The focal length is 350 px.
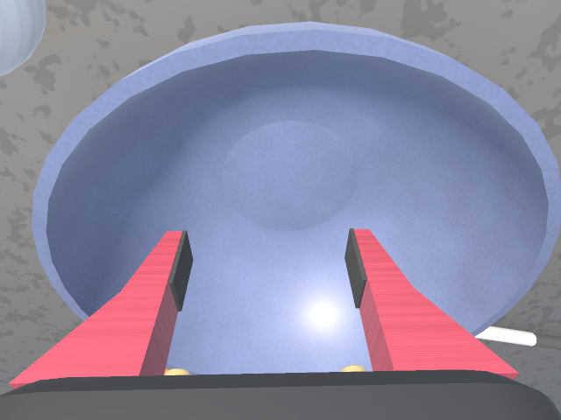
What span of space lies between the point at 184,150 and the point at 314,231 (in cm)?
6.4

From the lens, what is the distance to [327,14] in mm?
100

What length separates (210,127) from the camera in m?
0.117

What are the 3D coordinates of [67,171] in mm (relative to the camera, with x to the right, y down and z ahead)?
(-46, -8, 76)

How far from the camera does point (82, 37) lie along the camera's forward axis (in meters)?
0.104

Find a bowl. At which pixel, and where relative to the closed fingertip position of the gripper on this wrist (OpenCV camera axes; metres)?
(298, 191), offset (0.011, -0.020, 0.011)

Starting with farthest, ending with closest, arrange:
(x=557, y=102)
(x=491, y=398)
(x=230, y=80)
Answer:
(x=557, y=102)
(x=230, y=80)
(x=491, y=398)

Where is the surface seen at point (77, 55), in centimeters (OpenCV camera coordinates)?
(-6.1, -4.7, 10.7)

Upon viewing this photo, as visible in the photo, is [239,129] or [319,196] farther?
[319,196]

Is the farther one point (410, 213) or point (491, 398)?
point (410, 213)

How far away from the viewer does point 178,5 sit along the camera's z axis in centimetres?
9.9

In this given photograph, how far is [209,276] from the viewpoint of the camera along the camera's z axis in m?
0.148

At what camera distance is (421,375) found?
64 mm

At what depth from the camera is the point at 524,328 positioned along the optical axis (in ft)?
0.707

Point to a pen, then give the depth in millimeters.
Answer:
[521, 338], 210 millimeters

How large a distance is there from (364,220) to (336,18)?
0.252 ft

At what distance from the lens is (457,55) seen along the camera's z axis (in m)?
0.108

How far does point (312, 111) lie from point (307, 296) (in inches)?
3.21
